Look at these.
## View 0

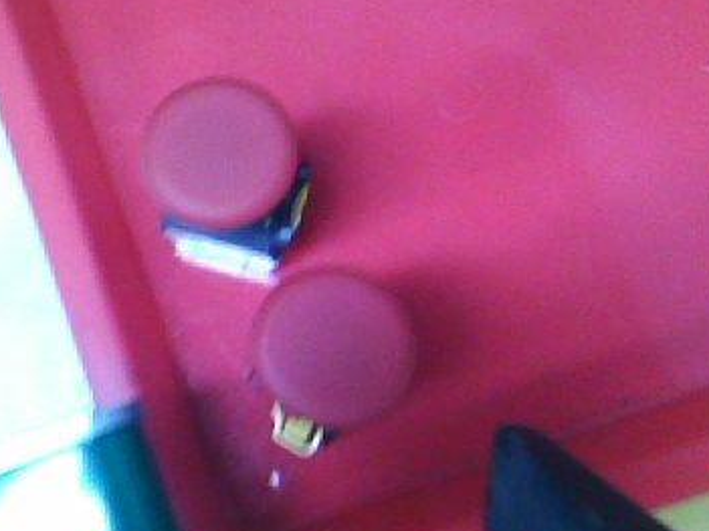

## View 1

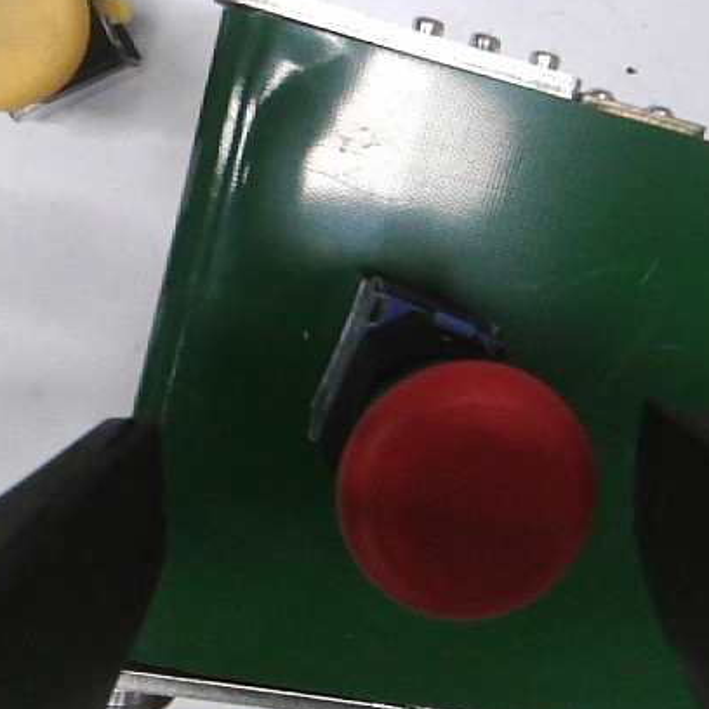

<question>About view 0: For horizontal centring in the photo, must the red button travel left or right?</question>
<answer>right</answer>
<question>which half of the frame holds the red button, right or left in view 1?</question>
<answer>right</answer>
